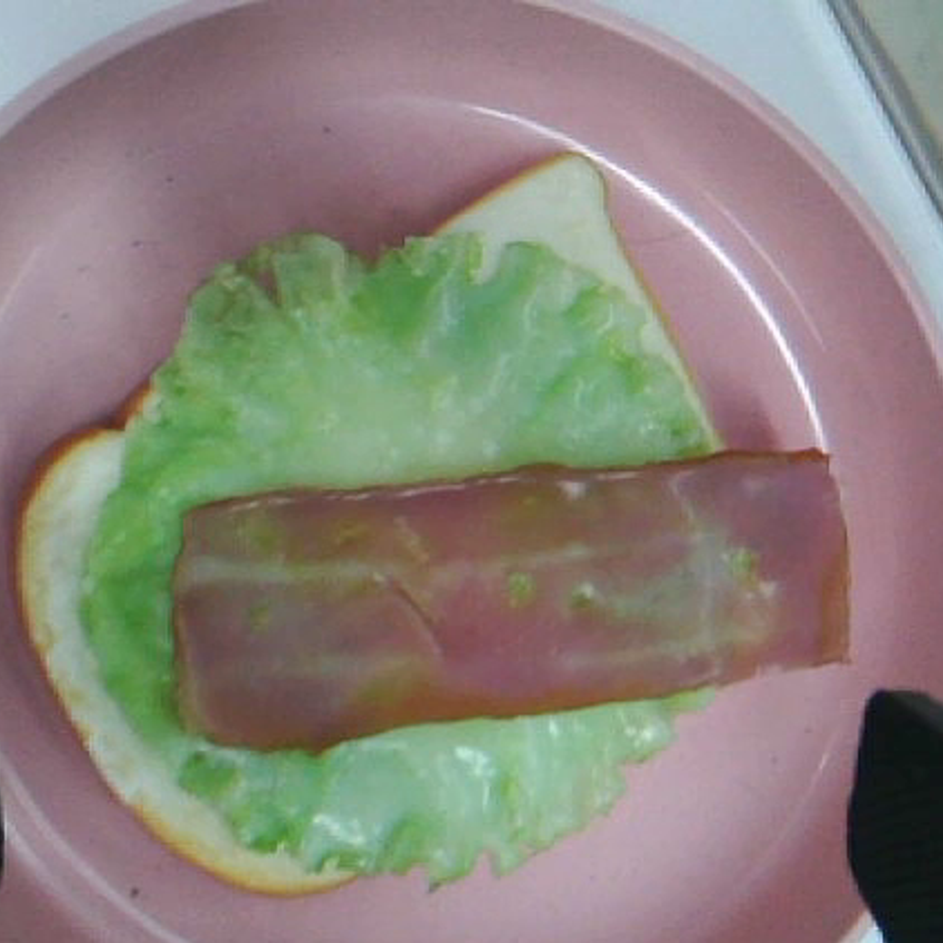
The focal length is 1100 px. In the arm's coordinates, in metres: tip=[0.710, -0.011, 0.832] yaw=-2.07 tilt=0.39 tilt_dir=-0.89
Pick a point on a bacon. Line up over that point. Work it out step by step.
Bacon: pixel (530, 591)
Spot straight below the gripper: (356, 675)
Error right in the image ≈ 0.031 m
Error up in the image ≈ 0.014 m
Image right, in the arm's axes = (cos(yaw), sin(yaw)) = (cos(-2.07), sin(-2.07)) = (-0.479, -0.878)
Image up, in the arm's axes = (-sin(yaw), cos(yaw)) = (0.878, -0.479)
Move = error right × image right + error up × image up = 0.031 × (-0.479, -0.878) + 0.014 × (0.878, -0.479) = (-0.003, -0.034) m
Target = tip + move = (0.710, -0.011) + (-0.003, -0.034) = (0.707, -0.045) m
Length of the move = √((-0.003)² + (-0.034)²) = 0.034 m
Lined up to begin with (within 0.02 m)? 0.034 ≥ 0.02, so no
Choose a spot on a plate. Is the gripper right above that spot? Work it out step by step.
Plate: pixel (222, 128)
Spot straight below the gripper: (356, 675)
Error right in the image ≈ -0.023 m
Error up in the image ≈ 0.096 m
Image right, in the arm's axes = (cos(yaw), sin(yaw)) = (cos(-2.07), sin(-2.07)) = (-0.479, -0.878)
Image up, in the arm's axes = (-sin(yaw), cos(yaw)) = (0.878, -0.479)
Move = error right × image right + error up × image up = -0.023 × (-0.479, -0.878) + 0.096 × (0.878, -0.479) = (0.095, -0.026) m
Target = tip + move = (0.710, -0.011) + (0.095, -0.026) = (0.805, -0.037) m
Length of the move = √(0.095² + (-0.026)²) = 0.098 m
Lined up (within 0.02 m)? 0.098 ≥ 0.02, so no
